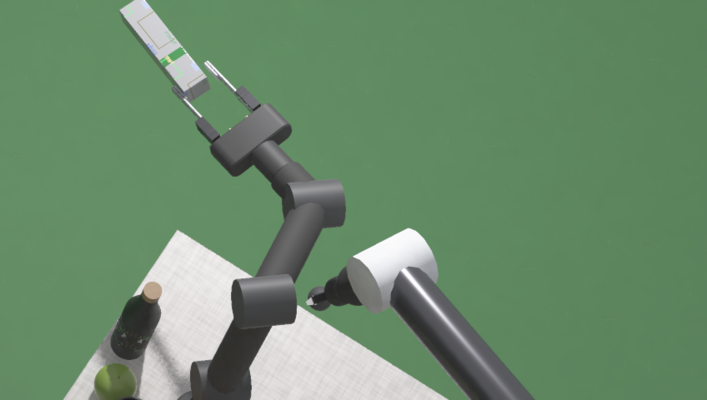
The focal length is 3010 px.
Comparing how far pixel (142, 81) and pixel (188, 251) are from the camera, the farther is pixel (142, 81).
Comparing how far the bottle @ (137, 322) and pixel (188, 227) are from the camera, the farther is pixel (188, 227).
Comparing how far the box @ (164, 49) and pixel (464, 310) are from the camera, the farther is pixel (464, 310).
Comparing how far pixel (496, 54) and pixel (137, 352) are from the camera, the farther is pixel (496, 54).
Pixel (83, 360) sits 5.89 meters from the camera.
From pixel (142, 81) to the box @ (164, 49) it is 1.40 meters.
